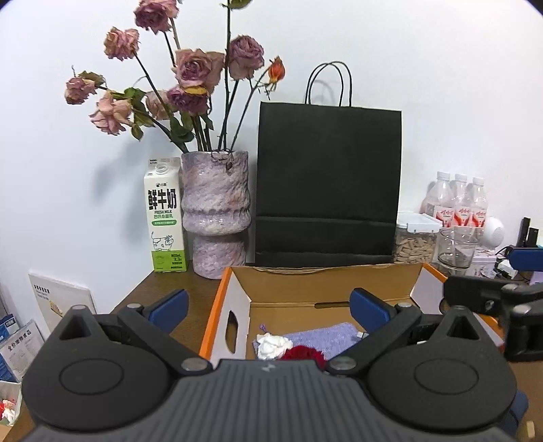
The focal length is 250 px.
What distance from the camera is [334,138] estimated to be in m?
0.41

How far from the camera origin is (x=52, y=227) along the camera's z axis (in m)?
0.63

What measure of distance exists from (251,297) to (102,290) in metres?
0.59

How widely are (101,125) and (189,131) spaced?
16.0 centimetres

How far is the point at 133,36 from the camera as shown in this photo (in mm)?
291

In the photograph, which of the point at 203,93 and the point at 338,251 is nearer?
the point at 203,93

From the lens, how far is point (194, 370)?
5.6cm

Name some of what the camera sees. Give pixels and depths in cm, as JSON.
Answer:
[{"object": "purple cloth", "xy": [326, 337], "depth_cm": 31.0}, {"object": "black paper bag", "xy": [328, 184], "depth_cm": 42.7}, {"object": "white crumpled wad", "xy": [272, 343], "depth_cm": 26.9}, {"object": "red fabric flower", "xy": [302, 352], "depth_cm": 24.8}, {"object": "milk carton", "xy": [165, 214], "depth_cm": 47.6}]

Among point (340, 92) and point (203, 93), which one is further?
point (340, 92)

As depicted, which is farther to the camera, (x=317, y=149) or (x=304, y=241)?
(x=304, y=241)

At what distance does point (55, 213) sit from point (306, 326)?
826 millimetres

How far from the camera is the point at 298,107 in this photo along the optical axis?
15.83 inches

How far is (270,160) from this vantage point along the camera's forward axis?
0.42m

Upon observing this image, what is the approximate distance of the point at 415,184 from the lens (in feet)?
1.70

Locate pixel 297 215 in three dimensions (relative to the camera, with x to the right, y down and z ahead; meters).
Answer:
(0.049, -0.021, 0.443)

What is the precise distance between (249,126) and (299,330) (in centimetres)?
41.0

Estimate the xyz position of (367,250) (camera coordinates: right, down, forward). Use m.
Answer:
(0.181, 0.042, 0.445)

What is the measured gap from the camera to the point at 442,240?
435 millimetres
